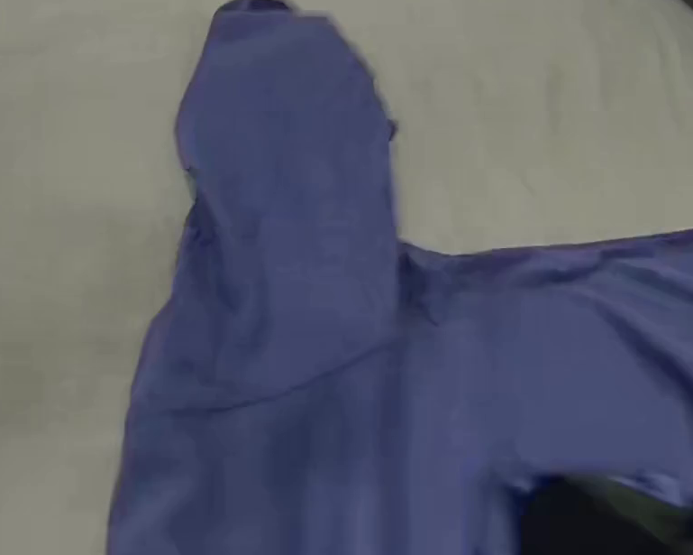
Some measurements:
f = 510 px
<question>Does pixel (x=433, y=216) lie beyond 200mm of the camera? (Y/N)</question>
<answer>Y</answer>
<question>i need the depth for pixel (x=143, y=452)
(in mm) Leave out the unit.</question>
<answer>163</answer>
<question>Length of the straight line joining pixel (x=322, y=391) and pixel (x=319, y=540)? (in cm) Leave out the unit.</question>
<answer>5.8</answer>
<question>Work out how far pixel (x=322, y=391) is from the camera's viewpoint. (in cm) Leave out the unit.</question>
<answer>20.0</answer>
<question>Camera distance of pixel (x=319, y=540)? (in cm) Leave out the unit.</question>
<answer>16.6</answer>
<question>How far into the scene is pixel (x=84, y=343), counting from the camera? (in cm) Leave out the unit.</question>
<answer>18.4</answer>
